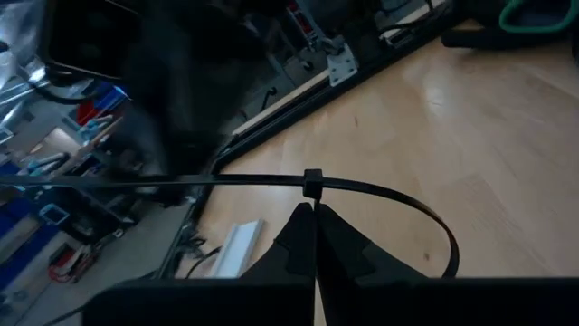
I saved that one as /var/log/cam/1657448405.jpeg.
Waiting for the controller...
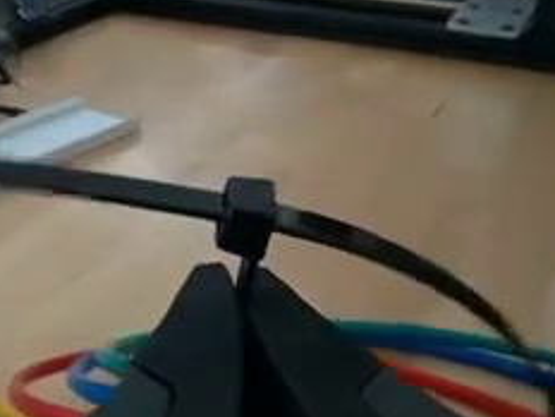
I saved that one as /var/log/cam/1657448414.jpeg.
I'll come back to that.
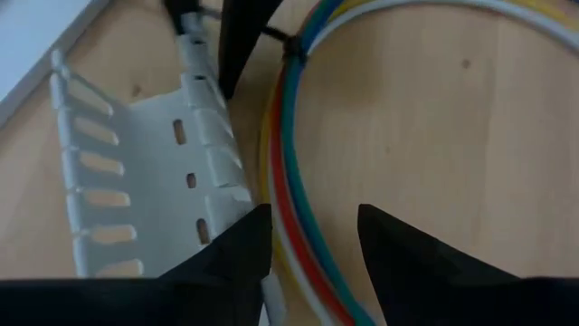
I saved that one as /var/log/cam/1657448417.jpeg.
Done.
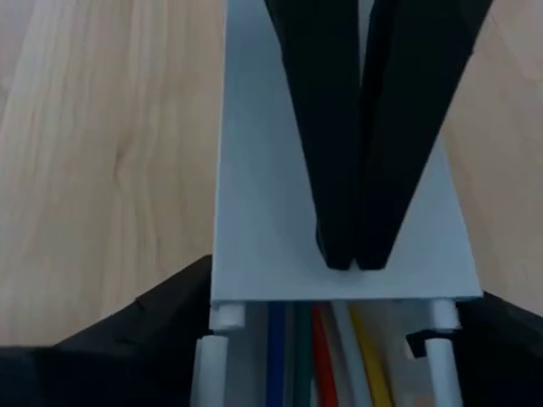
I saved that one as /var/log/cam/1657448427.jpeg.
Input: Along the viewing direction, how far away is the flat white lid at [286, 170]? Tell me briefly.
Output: Maybe 0.3 ft.
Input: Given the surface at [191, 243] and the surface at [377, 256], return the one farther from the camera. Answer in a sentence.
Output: The surface at [191, 243] is more distant.
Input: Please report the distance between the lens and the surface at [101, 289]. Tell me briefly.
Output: Approximately 0.4 ft.
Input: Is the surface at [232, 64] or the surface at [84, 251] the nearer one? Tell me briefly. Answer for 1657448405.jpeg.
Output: Looks like the surface at [232, 64].
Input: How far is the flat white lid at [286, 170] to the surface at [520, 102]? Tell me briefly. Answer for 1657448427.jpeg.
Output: Around 0.4 ft.
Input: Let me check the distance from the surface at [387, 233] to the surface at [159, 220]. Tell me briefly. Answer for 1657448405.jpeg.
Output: Best guess: 10.1 ft.
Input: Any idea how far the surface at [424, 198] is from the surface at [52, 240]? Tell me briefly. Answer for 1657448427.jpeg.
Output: Approximately 0.4 ft.
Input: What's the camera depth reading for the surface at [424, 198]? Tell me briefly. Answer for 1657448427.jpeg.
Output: 0.3 ft from the camera.
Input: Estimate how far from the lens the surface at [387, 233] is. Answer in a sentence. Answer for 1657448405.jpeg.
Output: I'd say 0.8 ft.
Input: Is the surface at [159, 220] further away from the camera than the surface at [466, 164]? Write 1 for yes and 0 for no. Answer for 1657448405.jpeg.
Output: 1
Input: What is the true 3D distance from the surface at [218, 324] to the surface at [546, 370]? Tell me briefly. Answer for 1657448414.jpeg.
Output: 0.7 ft
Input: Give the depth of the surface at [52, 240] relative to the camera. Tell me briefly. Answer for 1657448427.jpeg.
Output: 0.4 ft from the camera.
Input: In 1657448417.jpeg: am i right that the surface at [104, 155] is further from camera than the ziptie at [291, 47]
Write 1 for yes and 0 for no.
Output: 0
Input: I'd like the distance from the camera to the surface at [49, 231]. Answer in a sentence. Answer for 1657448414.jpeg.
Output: That's 1.1 ft.
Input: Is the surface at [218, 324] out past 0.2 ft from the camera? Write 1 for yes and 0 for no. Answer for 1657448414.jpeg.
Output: 1
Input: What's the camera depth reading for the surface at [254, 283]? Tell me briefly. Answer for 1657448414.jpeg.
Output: Roughly 0.3 ft from the viewpoint.
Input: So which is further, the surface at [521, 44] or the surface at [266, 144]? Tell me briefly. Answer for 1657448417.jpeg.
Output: Probably the surface at [521, 44].
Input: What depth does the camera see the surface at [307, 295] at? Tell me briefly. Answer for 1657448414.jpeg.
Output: Maybe 1.0 ft.
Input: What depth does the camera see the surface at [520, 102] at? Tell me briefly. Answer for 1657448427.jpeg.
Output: 0.5 ft or so.
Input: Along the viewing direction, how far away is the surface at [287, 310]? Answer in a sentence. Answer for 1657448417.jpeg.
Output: It's about 0.4 ft away.
